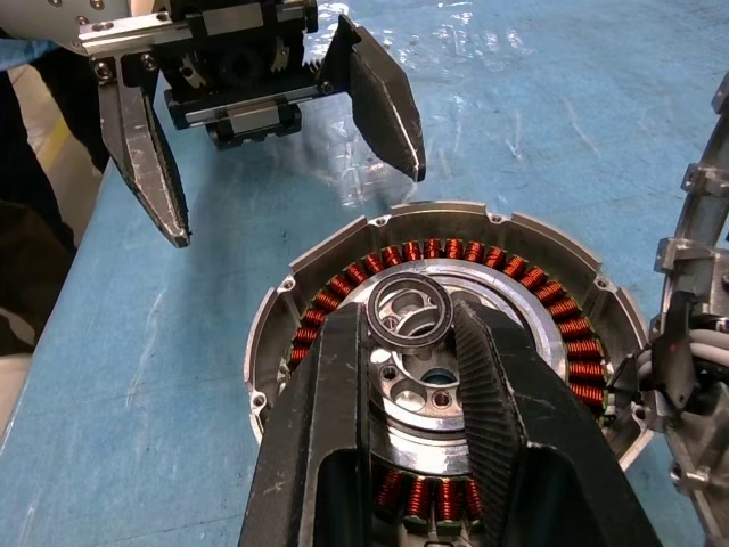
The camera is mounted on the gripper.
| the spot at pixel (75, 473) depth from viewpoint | 13.3 centimetres |
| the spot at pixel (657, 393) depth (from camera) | 7.8 centimetres |
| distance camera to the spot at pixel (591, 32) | 27.1 centimetres |
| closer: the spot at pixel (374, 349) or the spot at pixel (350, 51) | The spot at pixel (374, 349) |
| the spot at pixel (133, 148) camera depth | 12.6 centimetres |
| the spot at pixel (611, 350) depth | 10.6 centimetres |
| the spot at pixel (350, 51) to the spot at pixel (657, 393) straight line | 14.2 centimetres |
